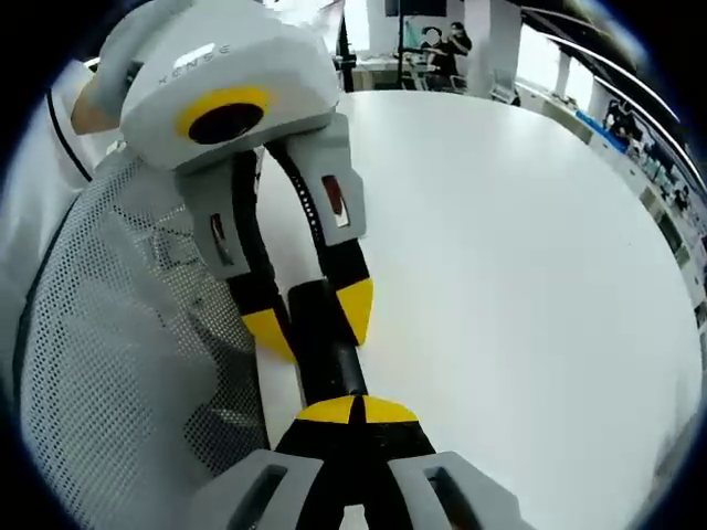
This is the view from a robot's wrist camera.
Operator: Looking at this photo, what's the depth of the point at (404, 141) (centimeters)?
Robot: Looks like 30.5 cm.
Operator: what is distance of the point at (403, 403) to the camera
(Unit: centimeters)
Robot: 13.3 cm.
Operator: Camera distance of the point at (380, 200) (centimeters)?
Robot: The point at (380, 200) sits about 23.0 cm away.
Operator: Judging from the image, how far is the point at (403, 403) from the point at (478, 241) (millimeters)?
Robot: 158 mm or so.
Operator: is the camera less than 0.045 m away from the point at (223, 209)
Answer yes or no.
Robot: no
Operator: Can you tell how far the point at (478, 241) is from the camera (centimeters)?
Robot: Roughly 19.6 cm.
